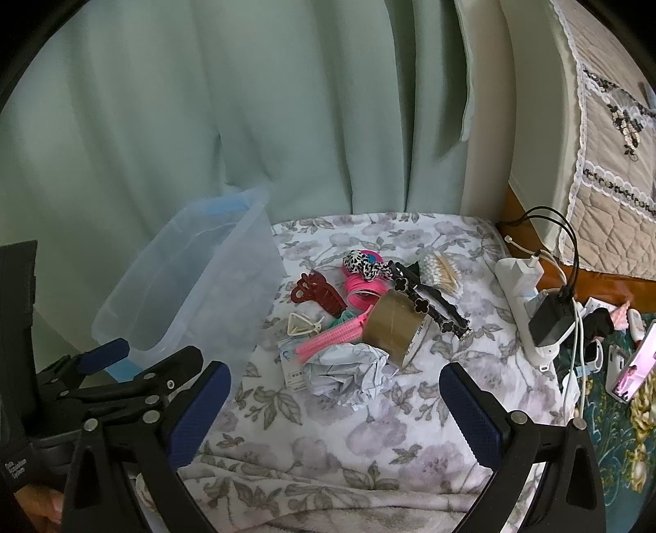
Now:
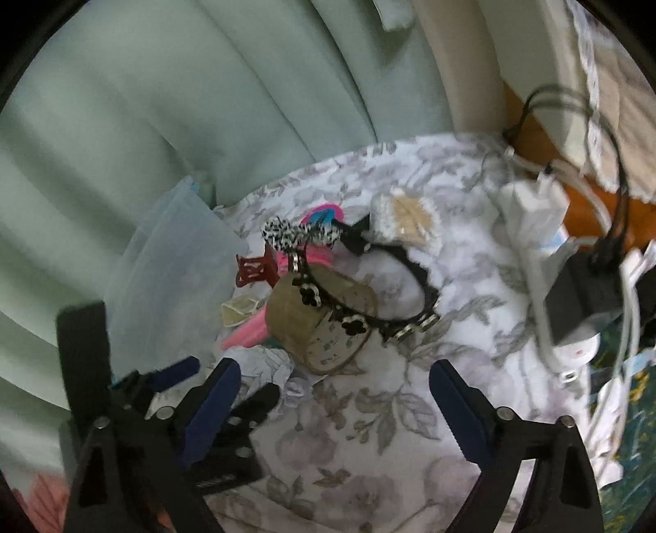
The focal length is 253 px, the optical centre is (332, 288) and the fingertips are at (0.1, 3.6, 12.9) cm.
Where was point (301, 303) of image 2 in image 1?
[408, 312]
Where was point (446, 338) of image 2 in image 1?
[471, 348]
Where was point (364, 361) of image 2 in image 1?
[420, 364]
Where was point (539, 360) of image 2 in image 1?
[525, 360]
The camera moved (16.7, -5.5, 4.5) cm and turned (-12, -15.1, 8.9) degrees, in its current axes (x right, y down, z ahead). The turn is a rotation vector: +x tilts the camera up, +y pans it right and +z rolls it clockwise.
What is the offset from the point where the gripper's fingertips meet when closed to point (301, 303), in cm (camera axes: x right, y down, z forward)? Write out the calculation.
Same point in image 1: (408, 312)
Lens distortion: small
With the camera's turn undone = (408, 312) rotated by (12, 15.1, -8.9) degrees = (489, 239)
Shift in x = 489 - 301 = 188 px
Pixels from centre = 489 - 332 = 157 px
Depth = (focal length * move right - pixels from centre * move ahead) / shift = (253 * 16.7 - 157 * 4.5) / 188 = (4225.1 - 706.5) / 188 = 3518.6 / 188 = 18.7 cm
Right of the camera = (x - centre x) * depth / focal length = (301 - 332) * 18.7 / 253 = -2.3 cm
Down from the camera = (y - centre y) * depth / focal length = (303 - 288) * 18.7 / 253 = 1.1 cm
From the fingertips = (right, down, depth) - fingertips = (-2.3, 1.1, 18.7) - (0.1, 3.6, 12.9) = (-2.4, -2.5, 5.8) cm
Between the fingers? no
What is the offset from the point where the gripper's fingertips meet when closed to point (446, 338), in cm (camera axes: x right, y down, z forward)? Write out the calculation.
Same point in image 1: (471, 348)
Lens distortion: too large to triangulate
Estimated depth ≈ 19.8 cm
Right of the camera ≈ 9.8 cm
Down from the camera ≈ 4.3 cm
From the fingertips = (right, down, depth) - fingertips = (9.8, 4.3, 19.8) - (0.1, 3.6, 12.9) = (9.7, 0.7, 6.9) cm
Between the fingers? no
